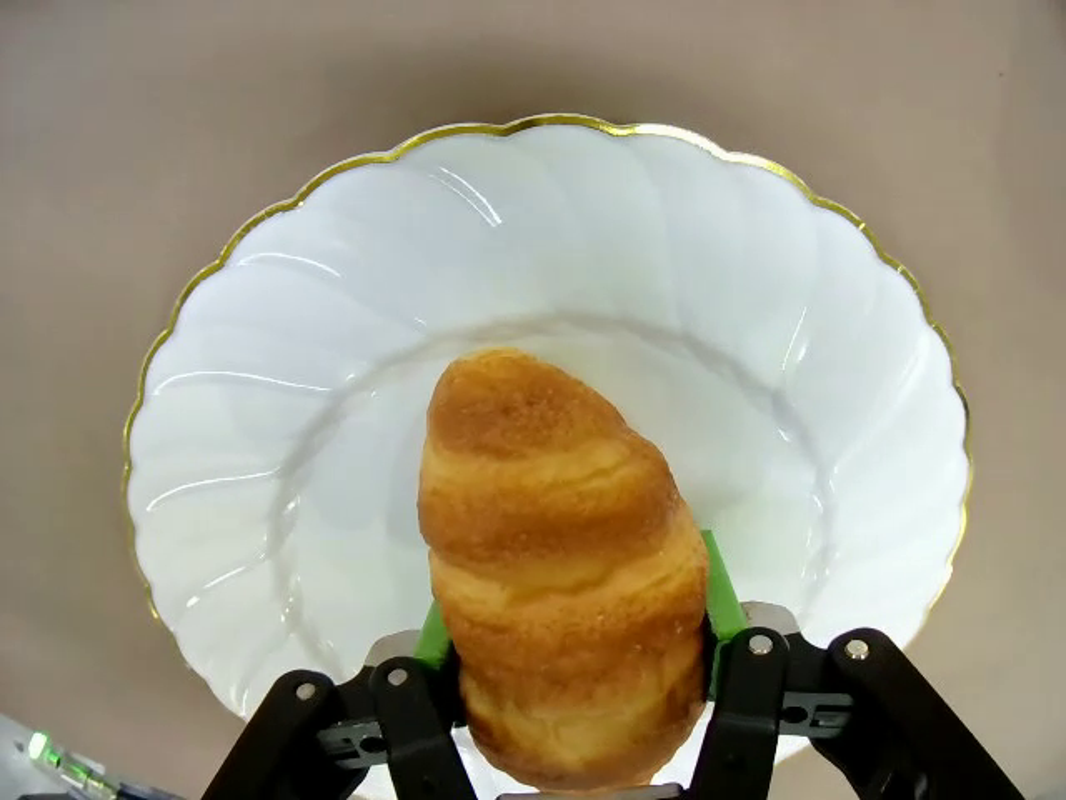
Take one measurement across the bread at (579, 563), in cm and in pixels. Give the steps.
Physical size ≈ 5.4 cm
Endpoints: (432, 590), (703, 542)
Size in the image = √((703 − 432)² + (590 − 542)²) = 275 px
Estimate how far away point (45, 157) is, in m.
0.101
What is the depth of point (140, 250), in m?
0.114
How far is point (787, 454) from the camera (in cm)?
12.9
